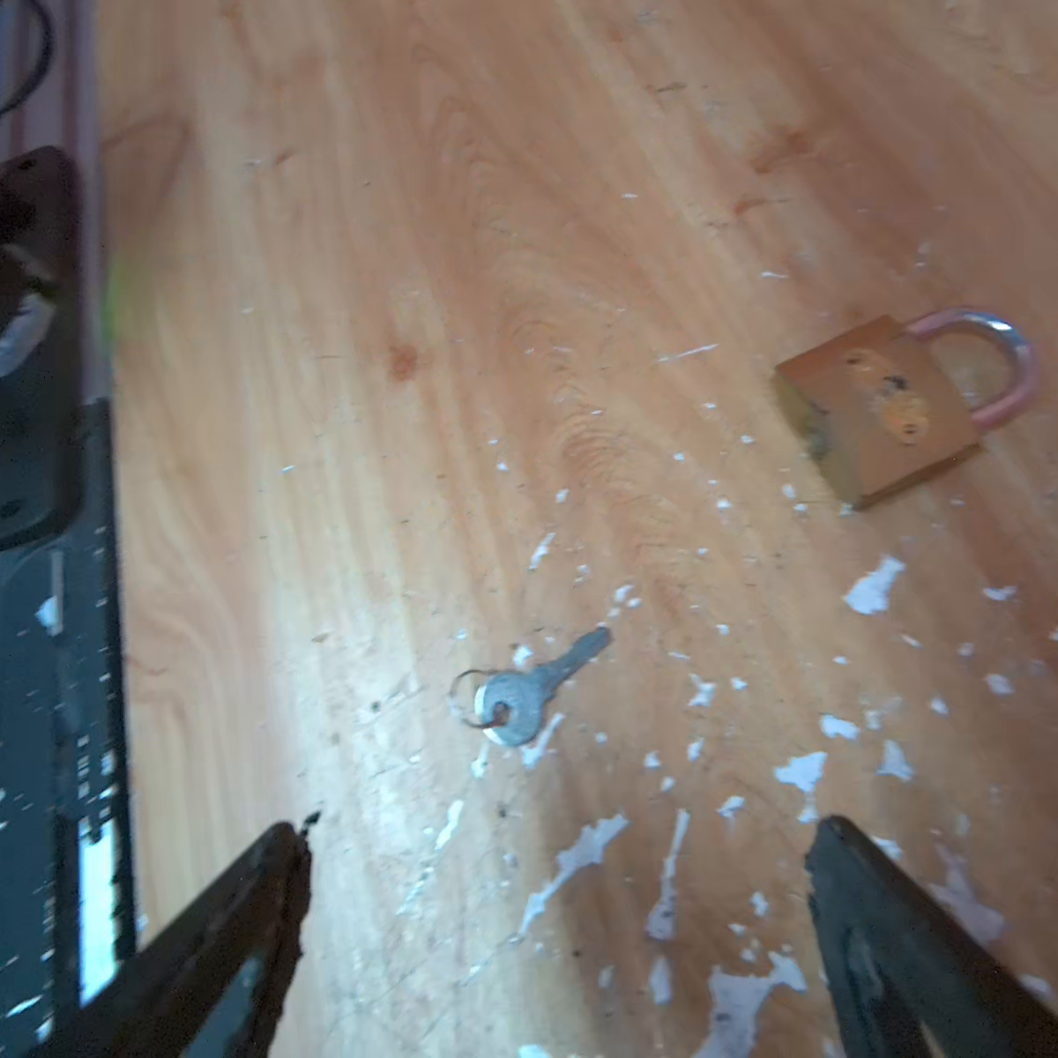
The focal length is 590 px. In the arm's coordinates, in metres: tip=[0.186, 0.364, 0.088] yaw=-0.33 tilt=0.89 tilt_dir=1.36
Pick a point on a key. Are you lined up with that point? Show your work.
Key: at (528, 697)
Where the gripper would land, going straight down: (591, 823)
Offset right in the picture: about -0.018 m
Offset up in the picture: about 0.031 m
Picture right, in the arm's axes = (cos(yaw), sin(yaw)) = (cos(-0.33), sin(-0.33)) = (0.946, -0.324)
Picture up, in the arm's axes = (-sin(yaw), cos(yaw)) = (0.324, 0.946)
Move = offset right * picture right + offset up * picture up = -0.018 * (0.946, -0.324) + 0.031 * (0.324, 0.946) = (-0.007, 0.035) m
New position = tip + move = (0.186, 0.364) + (-0.007, 0.035) = (0.179, 0.399) m
Distance to move = sqrt((-0.007)^2 + 0.035^2) = 0.036 m
Lined up (within 0.02 m)? 0.036 >= 0.02, so no
